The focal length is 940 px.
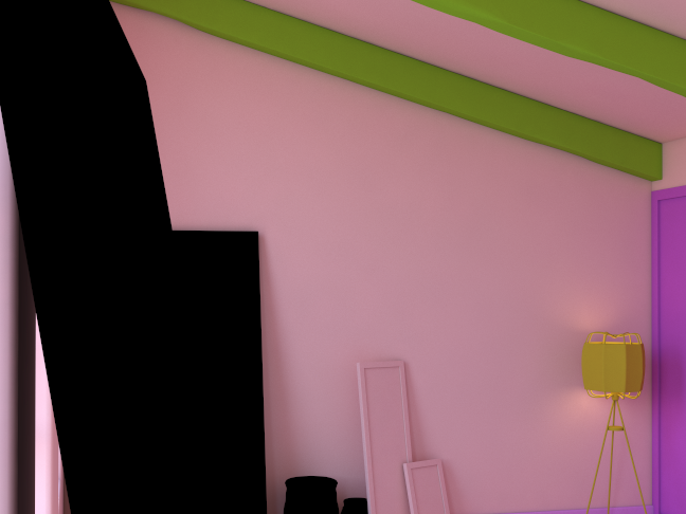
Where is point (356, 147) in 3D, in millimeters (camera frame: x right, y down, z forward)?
(94, -797, 6879)

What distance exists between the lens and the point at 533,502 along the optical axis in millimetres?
7160

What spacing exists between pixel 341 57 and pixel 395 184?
3.26ft

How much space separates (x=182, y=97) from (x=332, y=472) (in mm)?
2870

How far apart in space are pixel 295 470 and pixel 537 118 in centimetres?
315

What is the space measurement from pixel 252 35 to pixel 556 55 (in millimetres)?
2053

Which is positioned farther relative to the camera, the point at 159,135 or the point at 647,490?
the point at 647,490

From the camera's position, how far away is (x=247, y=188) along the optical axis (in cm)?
664

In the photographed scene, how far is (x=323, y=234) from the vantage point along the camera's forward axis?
678 cm

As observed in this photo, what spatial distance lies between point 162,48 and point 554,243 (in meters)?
3.27

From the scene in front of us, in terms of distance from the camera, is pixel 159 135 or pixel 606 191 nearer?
pixel 159 135

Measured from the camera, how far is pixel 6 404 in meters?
1.06

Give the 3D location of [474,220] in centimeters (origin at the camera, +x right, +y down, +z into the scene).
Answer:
(98, -27, 712)

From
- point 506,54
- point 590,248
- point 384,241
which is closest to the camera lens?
point 506,54

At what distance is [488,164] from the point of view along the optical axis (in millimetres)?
7165

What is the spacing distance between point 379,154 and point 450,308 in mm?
1254

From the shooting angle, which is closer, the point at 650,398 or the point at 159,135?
the point at 159,135

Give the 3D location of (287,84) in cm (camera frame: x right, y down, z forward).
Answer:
(-40, -124, 675)

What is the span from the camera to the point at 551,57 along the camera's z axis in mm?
6241

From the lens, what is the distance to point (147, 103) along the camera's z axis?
6.24 feet

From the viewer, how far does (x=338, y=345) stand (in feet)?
22.2

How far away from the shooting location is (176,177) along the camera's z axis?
21.3 ft

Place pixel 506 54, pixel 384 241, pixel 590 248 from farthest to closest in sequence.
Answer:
pixel 590 248
pixel 384 241
pixel 506 54
